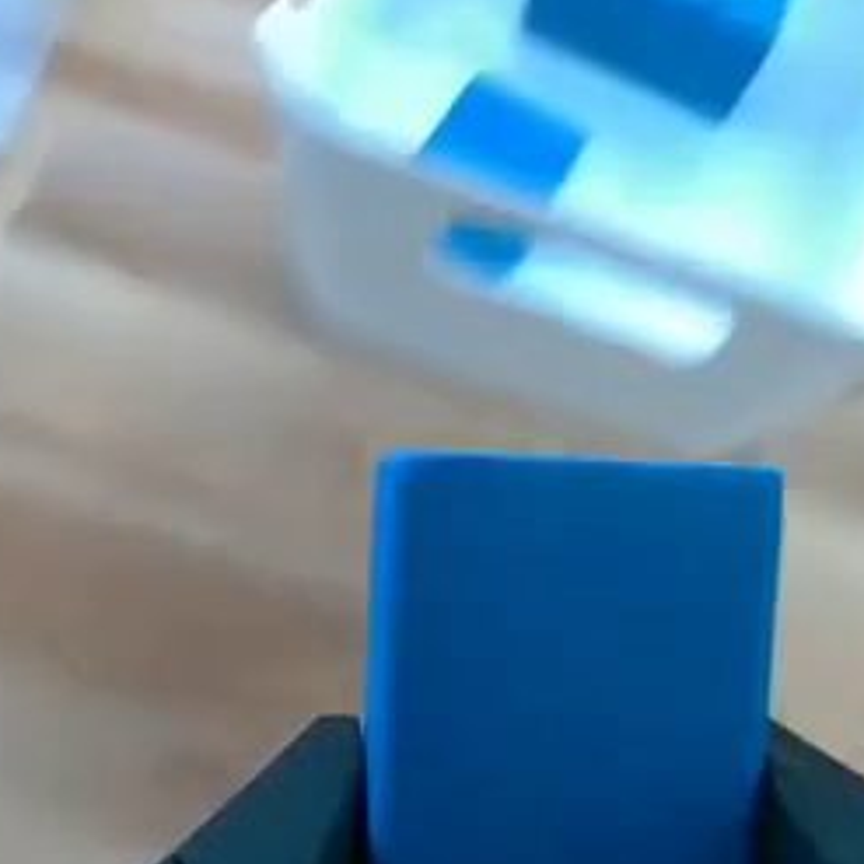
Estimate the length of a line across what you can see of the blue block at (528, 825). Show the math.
Actual size ≈ 2.8 cm
Edge pixels: (369, 819), (750, 834)
Apparent size = sqrt((750 - 369)^2 + (834 - 819)^2) = 381 px
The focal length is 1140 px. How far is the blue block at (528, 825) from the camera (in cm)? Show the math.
Depth = focal length * actual size / apparent size = 1140 * 2.8 / 381 = 8.4 cm
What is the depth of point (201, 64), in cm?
28.7
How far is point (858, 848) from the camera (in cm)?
7.5
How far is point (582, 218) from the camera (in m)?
0.201
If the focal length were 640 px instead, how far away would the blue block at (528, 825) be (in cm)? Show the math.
Depth = focal length * actual size / apparent size = 640 * 2.8 / 381 = 4.7 cm
